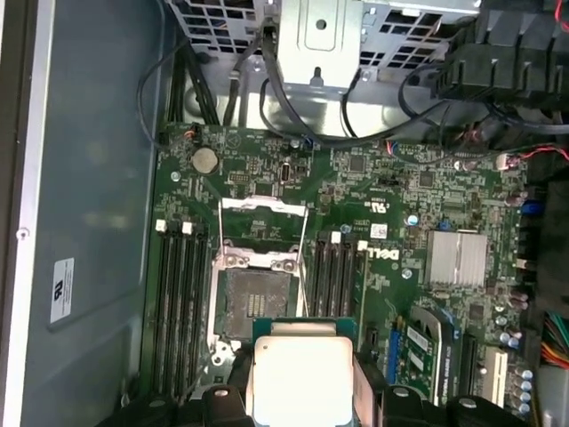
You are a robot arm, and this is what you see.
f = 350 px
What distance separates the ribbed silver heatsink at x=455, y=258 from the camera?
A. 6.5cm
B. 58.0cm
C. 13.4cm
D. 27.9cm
D. 27.9cm
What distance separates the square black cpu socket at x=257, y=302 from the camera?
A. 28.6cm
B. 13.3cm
A. 28.6cm
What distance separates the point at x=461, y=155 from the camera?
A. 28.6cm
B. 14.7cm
A. 28.6cm
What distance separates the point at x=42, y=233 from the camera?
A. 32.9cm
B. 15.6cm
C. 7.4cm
B. 15.6cm
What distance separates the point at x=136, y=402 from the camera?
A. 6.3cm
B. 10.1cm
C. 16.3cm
B. 10.1cm
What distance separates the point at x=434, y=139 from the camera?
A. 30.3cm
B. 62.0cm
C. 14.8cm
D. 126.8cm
A. 30.3cm
